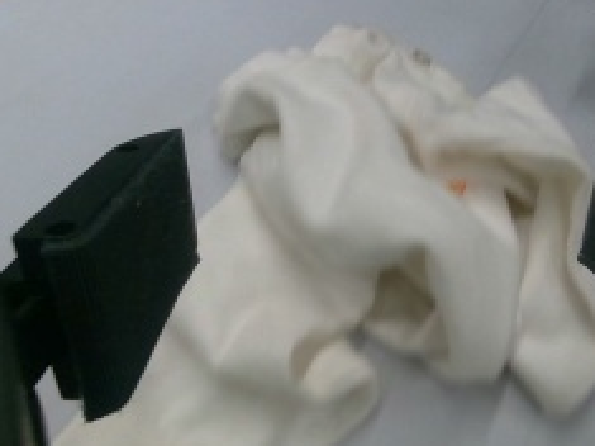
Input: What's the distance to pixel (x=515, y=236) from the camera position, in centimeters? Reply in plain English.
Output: Pixel (x=515, y=236) has a depth from the camera of 24.1 centimeters.
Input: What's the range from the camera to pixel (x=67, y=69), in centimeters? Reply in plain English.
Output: Pixel (x=67, y=69) appears at a camera distance of 32.9 centimeters.
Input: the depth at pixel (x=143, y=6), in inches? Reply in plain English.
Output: From the viewpoint of this photo, pixel (x=143, y=6) is 14.4 inches away.
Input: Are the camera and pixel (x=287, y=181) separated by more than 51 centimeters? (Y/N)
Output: N.
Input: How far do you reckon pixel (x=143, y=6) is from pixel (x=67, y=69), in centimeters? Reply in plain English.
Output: The estimated distance from pixel (x=67, y=69) to pixel (x=143, y=6) is 7.2 centimeters.
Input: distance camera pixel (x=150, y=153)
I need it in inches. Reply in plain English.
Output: Pixel (x=150, y=153) has a depth from the camera of 3.9 inches.
